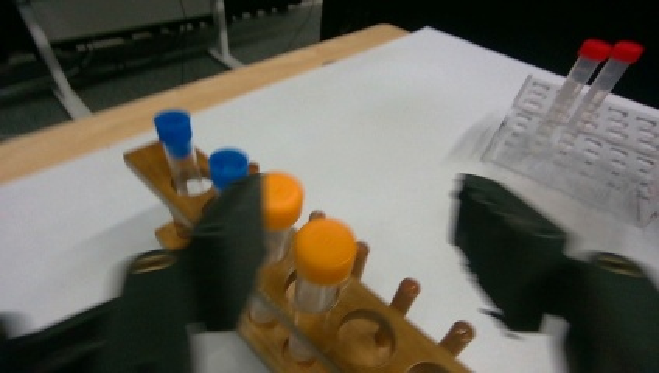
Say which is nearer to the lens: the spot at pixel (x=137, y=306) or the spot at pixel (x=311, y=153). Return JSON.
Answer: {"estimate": "spot at pixel (x=137, y=306)"}
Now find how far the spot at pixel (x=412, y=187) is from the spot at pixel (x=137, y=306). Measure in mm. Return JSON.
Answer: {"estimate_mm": 294}
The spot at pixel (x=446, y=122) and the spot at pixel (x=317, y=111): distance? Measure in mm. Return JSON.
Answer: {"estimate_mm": 160}
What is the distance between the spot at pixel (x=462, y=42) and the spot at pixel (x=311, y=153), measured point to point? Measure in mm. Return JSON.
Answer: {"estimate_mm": 448}
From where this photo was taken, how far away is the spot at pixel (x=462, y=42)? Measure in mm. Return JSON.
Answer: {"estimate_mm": 623}
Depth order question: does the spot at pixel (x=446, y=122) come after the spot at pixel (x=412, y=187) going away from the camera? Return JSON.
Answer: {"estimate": true}
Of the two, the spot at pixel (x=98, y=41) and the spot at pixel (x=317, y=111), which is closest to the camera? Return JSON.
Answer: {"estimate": "spot at pixel (x=317, y=111)"}
